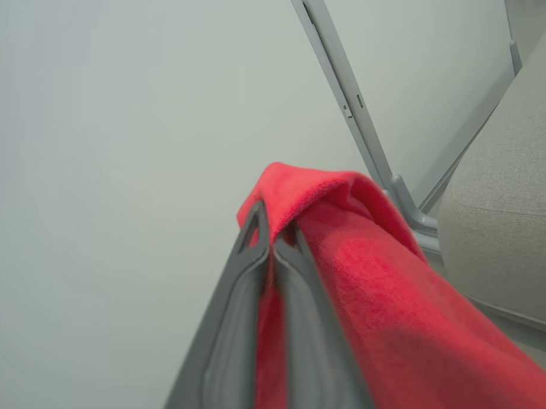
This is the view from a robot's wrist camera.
> Say the depth of pixel (483,150). Give it in metres. Return JSON.
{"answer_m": 0.524}
> Looking at this photo, would you say pixel (354,104) is nearer to the camera than pixel (176,84)? Return JSON.
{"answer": false}
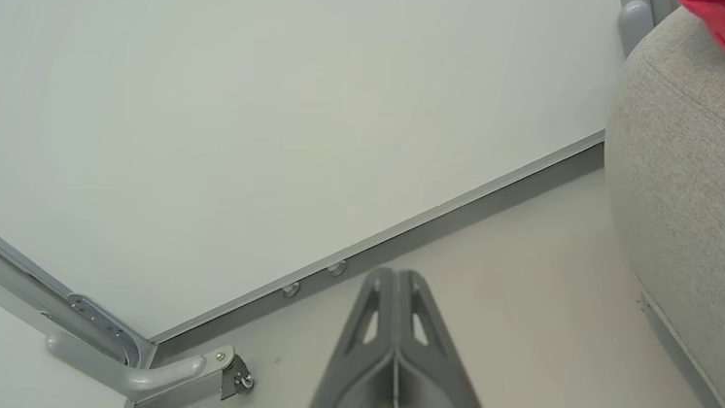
> Say the depth of pixel (616,362). Give it in metres. Return JSON.
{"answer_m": 0.472}
> Looking at this photo, would you say pixel (245,271) is nearer to the camera than pixel (660,53)? Return JSON.
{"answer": false}
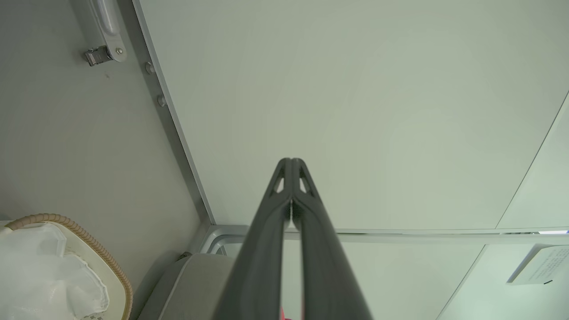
> Say the depth of pixel (62,103). Give it in metres. Return JSON.
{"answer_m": 0.396}
> Looking at this photo, would you say pixel (308,125) is nearer to the camera than pixel (436,26)? Return JSON.
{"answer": false}
